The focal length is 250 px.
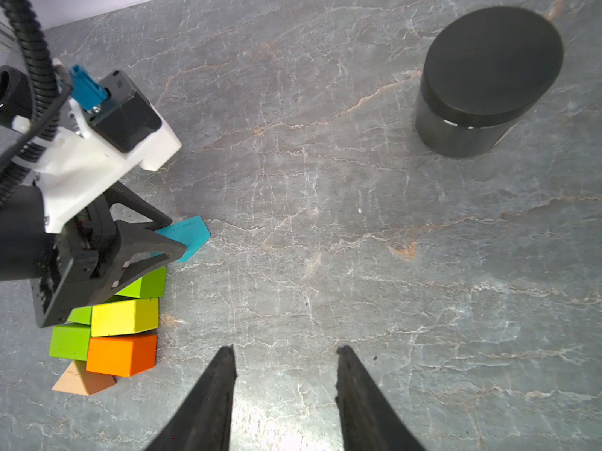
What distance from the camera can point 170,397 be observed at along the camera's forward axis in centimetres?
24.1

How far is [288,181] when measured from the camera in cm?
24.8

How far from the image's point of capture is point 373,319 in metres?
0.21

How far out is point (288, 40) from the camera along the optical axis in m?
0.28

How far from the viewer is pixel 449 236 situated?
0.666ft

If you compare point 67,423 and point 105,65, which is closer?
point 67,423

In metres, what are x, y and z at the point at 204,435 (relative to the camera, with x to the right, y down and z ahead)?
(-0.024, 0.049, 0.063)

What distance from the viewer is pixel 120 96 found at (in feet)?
0.40

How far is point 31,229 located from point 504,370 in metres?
0.31

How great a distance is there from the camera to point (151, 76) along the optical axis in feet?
1.09

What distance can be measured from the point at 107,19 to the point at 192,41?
8.18 inches

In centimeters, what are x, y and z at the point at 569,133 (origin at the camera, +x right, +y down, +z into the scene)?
(19.0, -6.1, 19.3)

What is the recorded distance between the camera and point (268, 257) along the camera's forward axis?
0.787 feet

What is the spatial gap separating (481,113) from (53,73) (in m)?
0.22

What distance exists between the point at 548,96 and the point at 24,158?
336 millimetres

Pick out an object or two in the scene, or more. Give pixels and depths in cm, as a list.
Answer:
- teal triangle [191, 233]: 24.3 cm
- tan triangle [80, 380]: 23.8 cm
- green brick [148, 284]: 24.6 cm
- black round jar [482, 81]: 16.0 cm

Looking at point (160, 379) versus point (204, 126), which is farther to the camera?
point (204, 126)

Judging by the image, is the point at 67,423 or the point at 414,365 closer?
the point at 414,365
